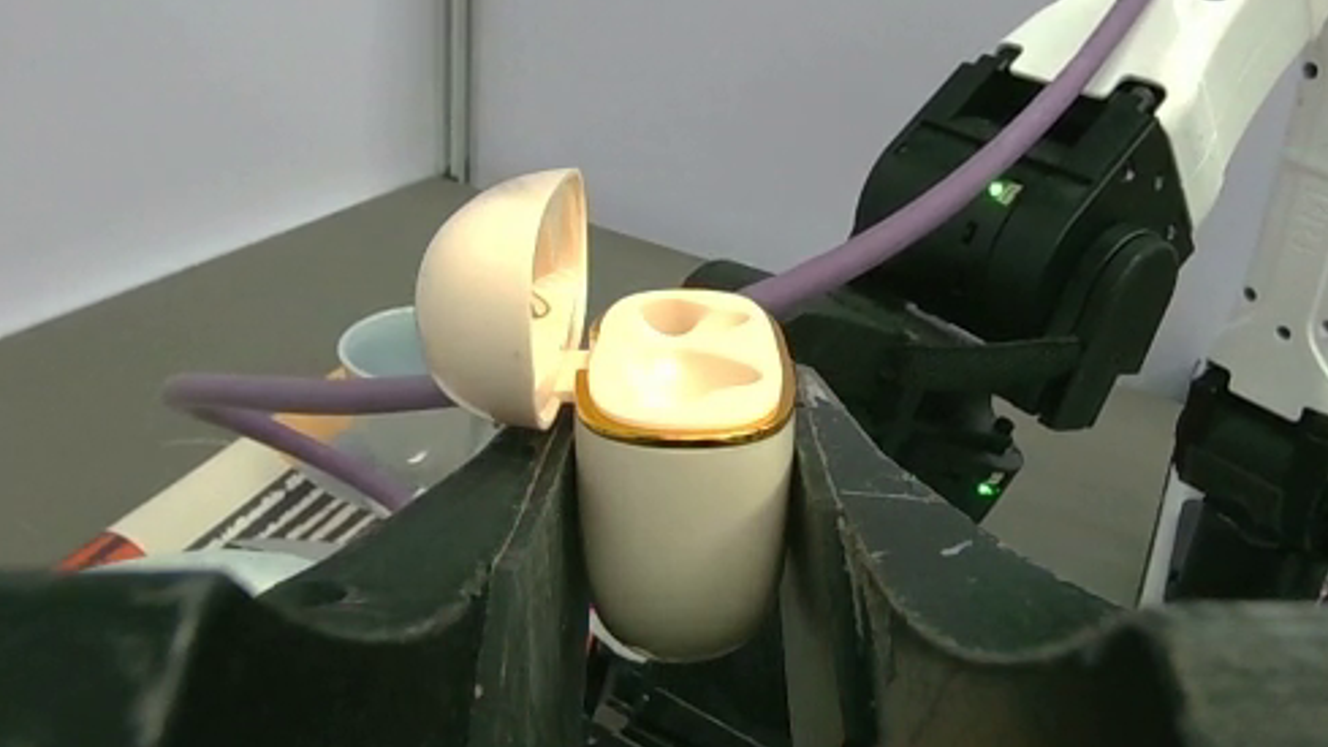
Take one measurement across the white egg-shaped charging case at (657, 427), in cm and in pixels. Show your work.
Physical size ≈ 5.2 cm
Edges: (493, 189), (775, 598)
Size in pixels = √((775 − 493)² + (598 − 189)²) = 497 px
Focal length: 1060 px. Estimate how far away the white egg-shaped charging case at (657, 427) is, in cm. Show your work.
Distance from the camera = focal length × physical size / size in pixels = 1060 × 5.2 / 497 = 11.1 cm
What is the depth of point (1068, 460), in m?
0.692
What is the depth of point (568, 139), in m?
1.041
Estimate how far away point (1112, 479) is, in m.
0.673
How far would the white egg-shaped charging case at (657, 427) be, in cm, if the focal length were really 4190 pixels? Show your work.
Distance from the camera = focal length × physical size / size in pixels = 4190 × 5.2 / 497 = 43.8 cm
